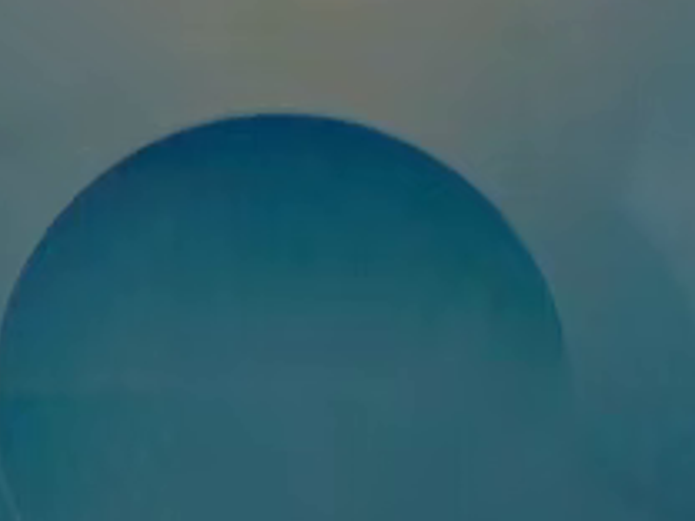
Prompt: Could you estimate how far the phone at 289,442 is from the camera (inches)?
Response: About 3.2 inches

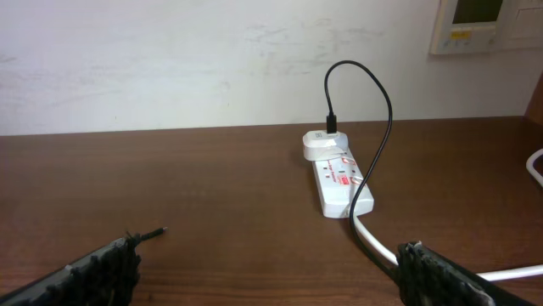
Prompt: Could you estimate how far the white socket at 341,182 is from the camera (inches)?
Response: About 14.8 inches

